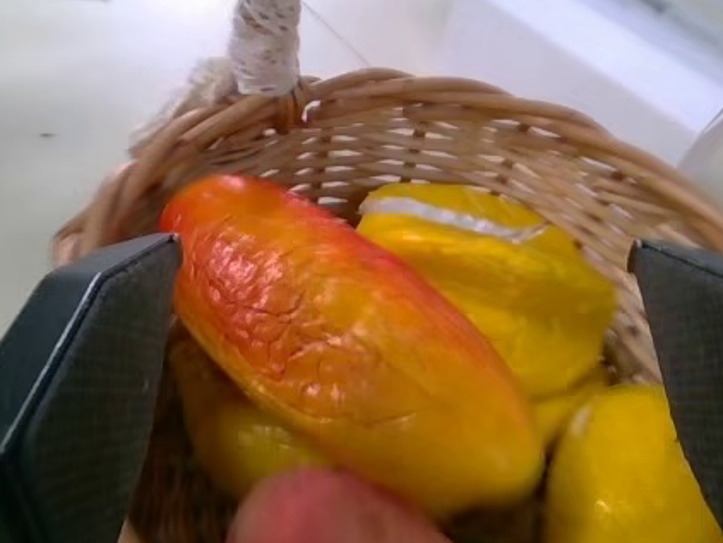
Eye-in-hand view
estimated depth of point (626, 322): 23.3 cm
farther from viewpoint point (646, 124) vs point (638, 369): Point (646, 124)
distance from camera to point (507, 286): 20.4 cm
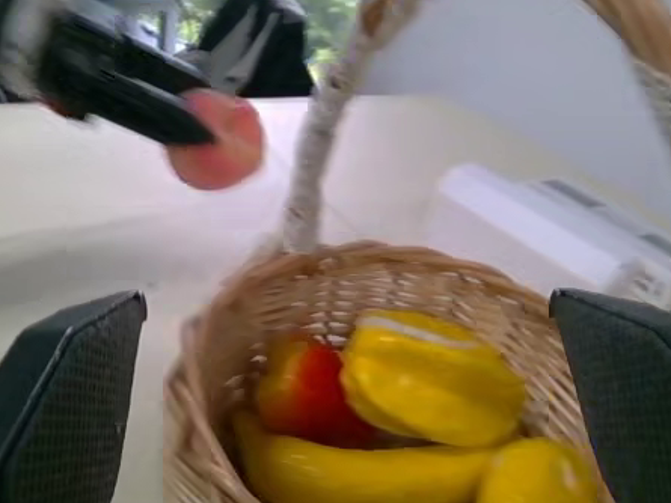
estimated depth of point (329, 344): 31.8 cm
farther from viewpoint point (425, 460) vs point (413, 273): Point (413, 273)
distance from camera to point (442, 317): 32.6 cm
